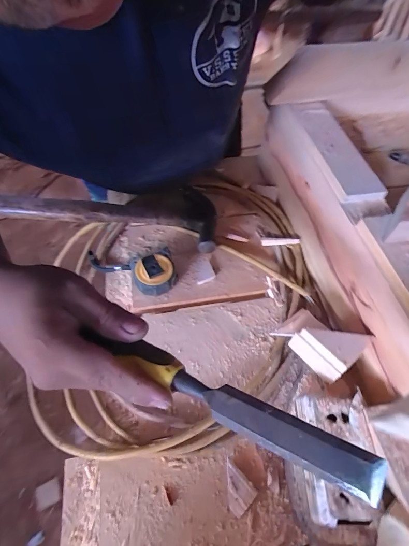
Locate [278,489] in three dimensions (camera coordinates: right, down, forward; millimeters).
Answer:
(77, 225, 313)

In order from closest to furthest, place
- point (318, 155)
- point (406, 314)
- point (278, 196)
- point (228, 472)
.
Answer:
point (406, 314) < point (228, 472) < point (318, 155) < point (278, 196)

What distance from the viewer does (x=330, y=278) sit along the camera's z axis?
40.5 centimetres

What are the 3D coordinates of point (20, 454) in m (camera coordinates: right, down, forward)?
(-0.635, 0.628, 1.040)

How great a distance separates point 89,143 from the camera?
295mm

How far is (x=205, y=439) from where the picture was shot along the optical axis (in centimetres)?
32.2

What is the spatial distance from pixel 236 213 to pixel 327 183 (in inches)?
7.05

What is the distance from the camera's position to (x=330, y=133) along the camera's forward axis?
41.8cm

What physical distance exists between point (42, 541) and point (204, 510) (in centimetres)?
98.6

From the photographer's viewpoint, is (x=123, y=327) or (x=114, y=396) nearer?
(x=123, y=327)

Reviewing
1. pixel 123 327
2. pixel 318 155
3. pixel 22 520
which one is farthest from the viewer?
pixel 22 520

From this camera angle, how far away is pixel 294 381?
1.229ft

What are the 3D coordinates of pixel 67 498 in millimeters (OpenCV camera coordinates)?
(-141, 230, 308)

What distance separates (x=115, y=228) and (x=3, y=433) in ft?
3.42

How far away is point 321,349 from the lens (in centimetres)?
32.2

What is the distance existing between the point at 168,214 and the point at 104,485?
359 mm

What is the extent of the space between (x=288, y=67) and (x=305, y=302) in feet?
1.14

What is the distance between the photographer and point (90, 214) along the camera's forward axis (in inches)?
17.74

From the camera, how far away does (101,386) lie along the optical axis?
0.650 ft

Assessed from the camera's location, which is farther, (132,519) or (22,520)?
(22,520)

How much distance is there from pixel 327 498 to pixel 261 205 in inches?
15.95

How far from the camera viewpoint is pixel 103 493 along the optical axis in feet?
1.01
